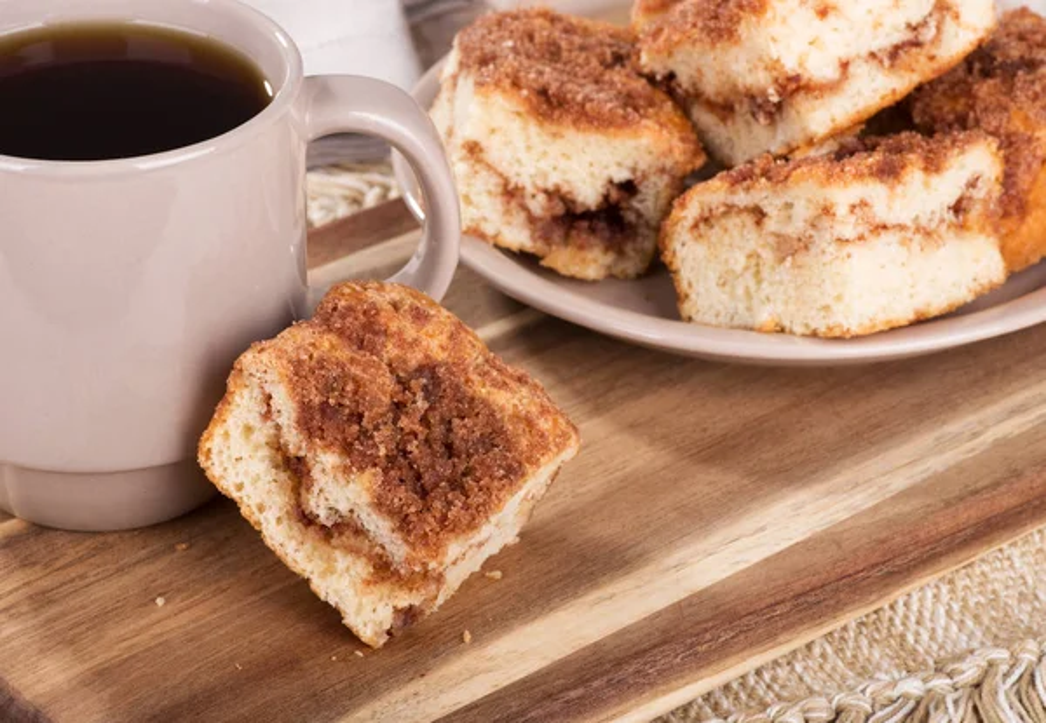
Give me the depth of the mug handle.
(A) 11 cm
(B) 23 cm
(C) 48 cm
Answer: C
